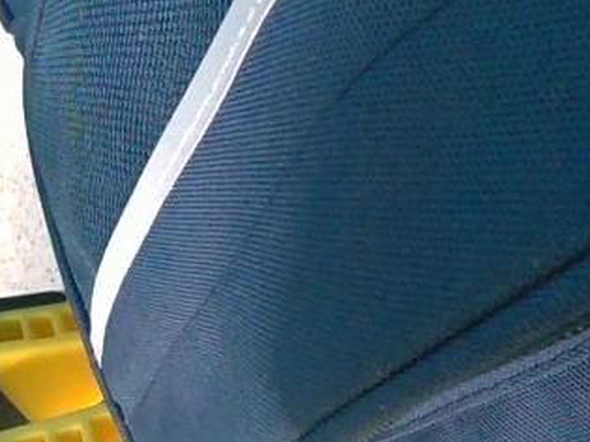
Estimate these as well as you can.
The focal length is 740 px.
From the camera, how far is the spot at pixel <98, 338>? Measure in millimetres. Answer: 171mm
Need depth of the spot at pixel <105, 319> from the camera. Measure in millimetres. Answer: 163mm
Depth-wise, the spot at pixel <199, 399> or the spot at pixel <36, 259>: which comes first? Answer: the spot at pixel <199, 399>
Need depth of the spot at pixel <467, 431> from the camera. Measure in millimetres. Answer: 141mm
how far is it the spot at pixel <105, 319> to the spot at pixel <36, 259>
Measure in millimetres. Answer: 253mm
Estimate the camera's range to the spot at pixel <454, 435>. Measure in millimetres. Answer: 144mm
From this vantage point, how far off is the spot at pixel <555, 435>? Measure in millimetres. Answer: 128mm
